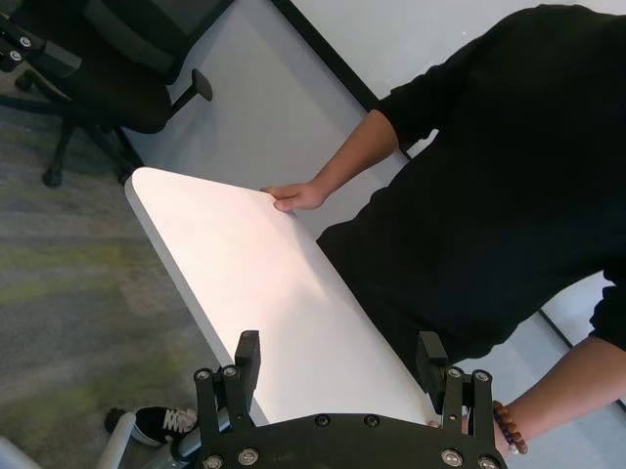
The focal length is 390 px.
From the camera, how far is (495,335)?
677mm

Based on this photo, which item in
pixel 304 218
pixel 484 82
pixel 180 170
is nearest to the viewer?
pixel 484 82

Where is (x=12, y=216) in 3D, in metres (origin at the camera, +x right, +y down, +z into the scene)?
(-0.968, -0.065, 1.228)

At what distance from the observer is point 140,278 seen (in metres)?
1.458

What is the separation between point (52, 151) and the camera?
1551 millimetres

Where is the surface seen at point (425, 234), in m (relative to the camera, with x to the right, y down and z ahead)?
(0.192, -0.005, 0.656)

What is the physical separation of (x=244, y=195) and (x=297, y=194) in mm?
130

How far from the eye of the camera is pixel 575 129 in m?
0.525

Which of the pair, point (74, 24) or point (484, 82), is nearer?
point (484, 82)

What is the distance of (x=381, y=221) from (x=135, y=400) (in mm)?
926

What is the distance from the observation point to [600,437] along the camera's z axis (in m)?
1.086

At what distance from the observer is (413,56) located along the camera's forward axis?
1283mm

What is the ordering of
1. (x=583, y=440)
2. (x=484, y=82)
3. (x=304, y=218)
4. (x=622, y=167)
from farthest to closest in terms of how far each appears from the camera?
(x=304, y=218)
(x=583, y=440)
(x=484, y=82)
(x=622, y=167)

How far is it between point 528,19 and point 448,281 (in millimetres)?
438

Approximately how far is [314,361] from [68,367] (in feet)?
2.972

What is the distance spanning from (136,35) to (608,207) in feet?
5.798

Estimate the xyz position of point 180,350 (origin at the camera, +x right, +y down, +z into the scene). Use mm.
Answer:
(-475, 407, 1377)

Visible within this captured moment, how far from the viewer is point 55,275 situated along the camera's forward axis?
120.5 centimetres

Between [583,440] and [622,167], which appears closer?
[622,167]

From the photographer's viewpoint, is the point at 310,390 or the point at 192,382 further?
the point at 192,382

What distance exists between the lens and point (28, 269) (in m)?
1.153

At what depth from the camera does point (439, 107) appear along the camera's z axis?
732 mm

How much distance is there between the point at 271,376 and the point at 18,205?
129.6 cm
